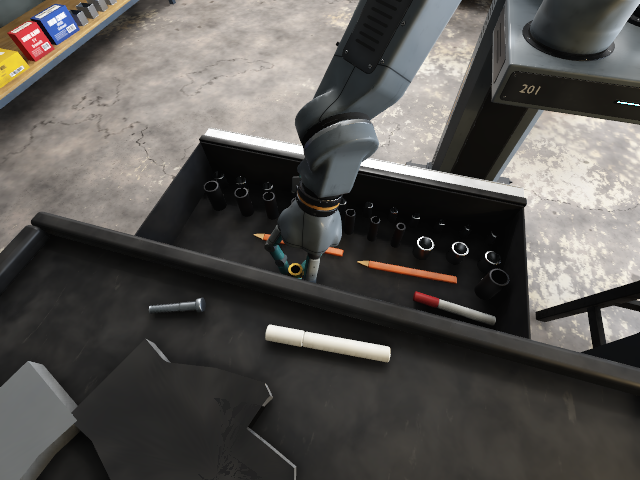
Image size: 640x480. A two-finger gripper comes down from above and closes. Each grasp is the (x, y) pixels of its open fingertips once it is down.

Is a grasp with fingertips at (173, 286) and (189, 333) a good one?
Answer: Yes

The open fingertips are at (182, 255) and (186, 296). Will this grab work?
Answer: No

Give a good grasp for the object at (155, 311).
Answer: [[175, 322], [179, 295]]

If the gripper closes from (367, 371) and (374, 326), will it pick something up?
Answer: No

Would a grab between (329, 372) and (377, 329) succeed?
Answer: No

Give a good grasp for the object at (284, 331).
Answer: [[324, 363], [329, 327]]

